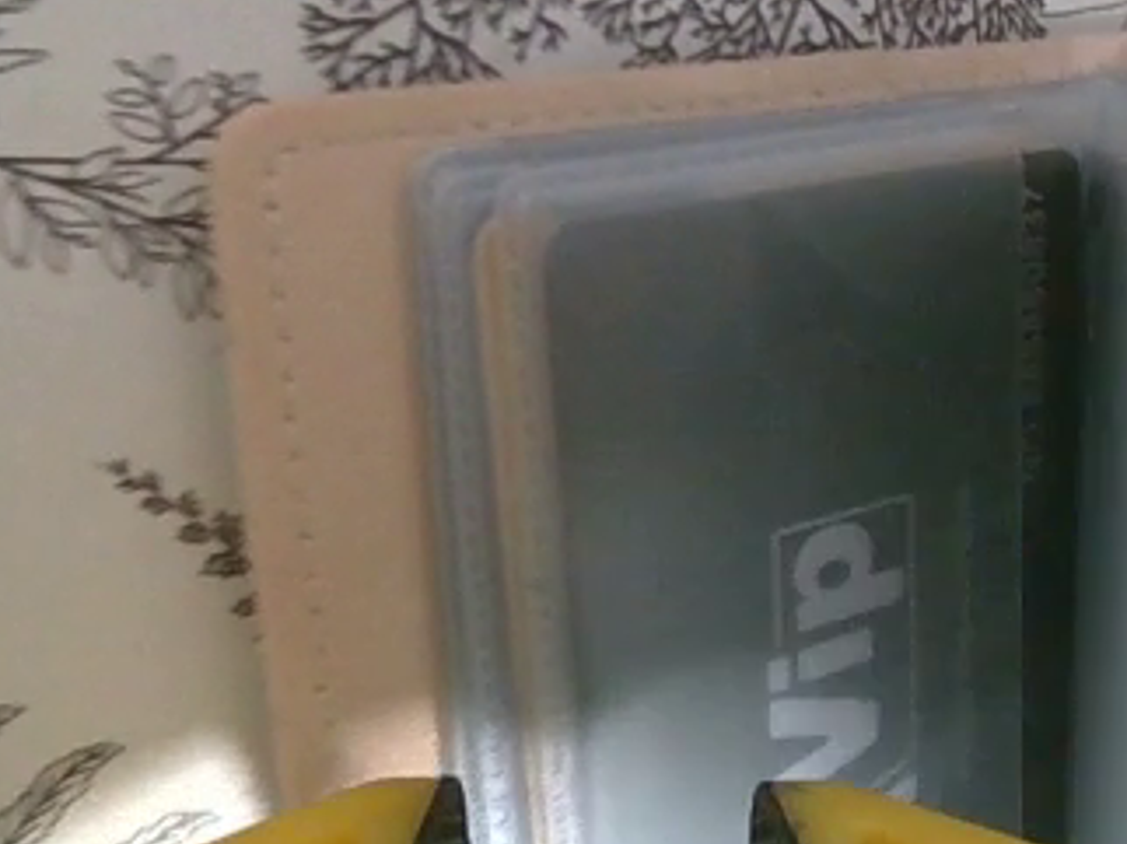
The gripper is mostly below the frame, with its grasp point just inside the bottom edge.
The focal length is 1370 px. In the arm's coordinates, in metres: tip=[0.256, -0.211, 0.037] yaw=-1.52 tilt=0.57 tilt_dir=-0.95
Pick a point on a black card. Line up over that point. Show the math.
Black card: pixel (803, 516)
Spot straight below the gripper: (526, 761)
Error right in the image ≈ 0.025 m
Error up in the image ≈ 0.016 m
Image right, in the arm's axes = (cos(yaw), sin(yaw)) = (cos(-1.52), sin(-1.52)) = (0.051, -0.999)
Image up, in the arm's axes = (-sin(yaw), cos(yaw)) = (0.999, 0.051)
Move = error right × image right + error up × image up = 0.025 × (0.051, -0.999) + 0.016 × (0.999, 0.051) = (0.017, -0.024) m
New position = tip + move = (0.256, -0.211) + (0.017, -0.024) = (0.273, -0.235) m
Length of the move = √(0.017² + (-0.024)²) = 0.029 m
Already lined up (within 0.02 m)? 0.029 ≥ 0.02, so no
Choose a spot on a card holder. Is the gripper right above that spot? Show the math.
Card holder: pixel (313, 485)
Spot straight below the gripper: (526, 761)
Error right in the image ≈ -0.014 m
Error up in the image ≈ 0.023 m
Image right, in the arm's axes = (cos(yaw), sin(yaw)) = (cos(-1.52), sin(-1.52)) = (0.051, -0.999)
Image up, in the arm's axes = (-sin(yaw), cos(yaw)) = (0.999, 0.051)
Move = error right × image right + error up × image up = -0.014 × (0.051, -0.999) + 0.023 × (0.999, 0.051) = (0.022, 0.015) m
New position = tip + move = (0.256, -0.211) + (0.022, 0.015) = (0.278, -0.196) m
Length of the move = √(0.022² + 0.015²) = 0.027 m
Lined up (within 0.02 m)? 0.027 ≥ 0.02, so no
